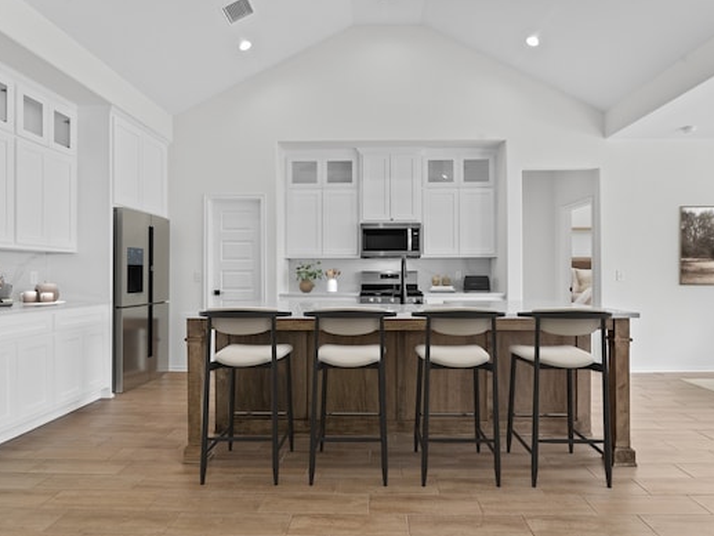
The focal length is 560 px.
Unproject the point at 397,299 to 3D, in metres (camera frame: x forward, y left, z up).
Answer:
(6.09, -0.44, -0.34)

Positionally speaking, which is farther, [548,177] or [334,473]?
[548,177]

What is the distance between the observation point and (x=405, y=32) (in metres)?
6.52

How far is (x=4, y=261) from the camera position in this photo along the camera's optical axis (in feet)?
15.2

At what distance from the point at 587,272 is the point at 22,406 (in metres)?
7.92

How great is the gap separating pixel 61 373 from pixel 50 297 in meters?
0.61

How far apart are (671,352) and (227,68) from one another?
5.90m

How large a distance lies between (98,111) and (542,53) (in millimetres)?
4414

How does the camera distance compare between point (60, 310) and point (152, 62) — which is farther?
point (152, 62)

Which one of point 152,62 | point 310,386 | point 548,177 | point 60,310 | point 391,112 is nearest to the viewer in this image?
point 310,386

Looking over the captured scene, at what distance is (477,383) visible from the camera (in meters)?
3.28

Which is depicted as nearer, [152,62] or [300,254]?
[152,62]

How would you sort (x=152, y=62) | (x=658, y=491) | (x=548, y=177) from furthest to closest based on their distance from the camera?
(x=548, y=177)
(x=152, y=62)
(x=658, y=491)

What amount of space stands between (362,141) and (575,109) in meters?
2.46

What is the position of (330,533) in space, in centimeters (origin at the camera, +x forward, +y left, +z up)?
(240, 11, -115)

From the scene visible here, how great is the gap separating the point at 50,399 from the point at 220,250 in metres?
2.82

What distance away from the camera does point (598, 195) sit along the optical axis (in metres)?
6.40

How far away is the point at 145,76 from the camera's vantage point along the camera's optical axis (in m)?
5.47

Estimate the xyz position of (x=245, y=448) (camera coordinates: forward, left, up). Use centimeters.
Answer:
(358, 72, -115)

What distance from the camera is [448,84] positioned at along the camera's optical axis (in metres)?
6.48

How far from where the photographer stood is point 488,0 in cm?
541

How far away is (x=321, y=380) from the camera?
12.1 ft

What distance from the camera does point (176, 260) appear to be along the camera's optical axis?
6529mm
